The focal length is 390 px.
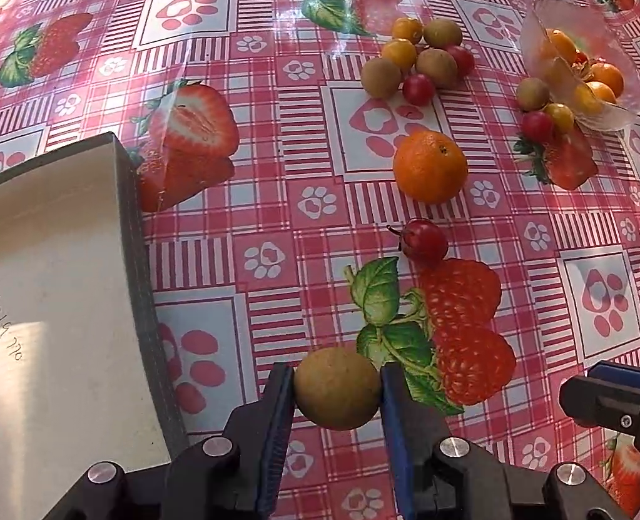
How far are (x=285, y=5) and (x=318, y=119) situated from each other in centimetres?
11.7

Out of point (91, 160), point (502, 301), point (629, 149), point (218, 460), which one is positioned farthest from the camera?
point (629, 149)

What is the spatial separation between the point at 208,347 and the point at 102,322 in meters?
0.06

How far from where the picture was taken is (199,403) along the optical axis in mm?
162

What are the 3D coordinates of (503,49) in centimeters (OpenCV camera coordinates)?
(14.8, -17.5, 25.7)

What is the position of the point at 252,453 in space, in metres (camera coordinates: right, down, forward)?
(-0.016, 0.044, 0.079)

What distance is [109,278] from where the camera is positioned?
16.9 cm

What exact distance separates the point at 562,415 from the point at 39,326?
28.6 centimetres

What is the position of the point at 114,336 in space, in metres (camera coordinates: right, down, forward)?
(-0.097, 0.035, 0.161)

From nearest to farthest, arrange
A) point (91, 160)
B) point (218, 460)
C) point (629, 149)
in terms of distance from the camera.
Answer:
point (218, 460), point (91, 160), point (629, 149)

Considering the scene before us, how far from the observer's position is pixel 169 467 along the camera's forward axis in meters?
0.07

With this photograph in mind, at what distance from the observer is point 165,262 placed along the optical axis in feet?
0.58

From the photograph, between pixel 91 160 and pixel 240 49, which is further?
pixel 240 49

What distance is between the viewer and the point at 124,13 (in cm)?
23.2

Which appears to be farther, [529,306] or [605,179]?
[605,179]

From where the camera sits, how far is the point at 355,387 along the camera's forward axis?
10.6 cm

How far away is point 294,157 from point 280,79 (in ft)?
0.19

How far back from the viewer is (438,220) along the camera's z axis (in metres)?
0.20

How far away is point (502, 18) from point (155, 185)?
1.048ft

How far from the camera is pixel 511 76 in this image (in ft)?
0.81

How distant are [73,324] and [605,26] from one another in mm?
447

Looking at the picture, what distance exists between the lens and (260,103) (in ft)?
0.70

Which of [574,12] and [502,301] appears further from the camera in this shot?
[574,12]
